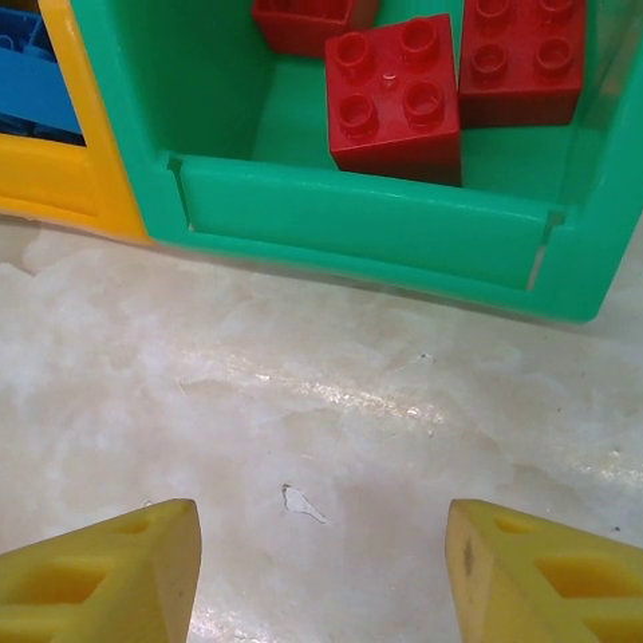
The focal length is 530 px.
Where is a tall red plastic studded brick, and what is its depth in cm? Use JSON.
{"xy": [390, 74], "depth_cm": 12.7}
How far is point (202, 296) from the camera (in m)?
0.183
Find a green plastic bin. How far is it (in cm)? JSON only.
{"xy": [217, 117], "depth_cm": 15.2}
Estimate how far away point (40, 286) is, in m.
0.205
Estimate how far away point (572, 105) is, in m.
0.143
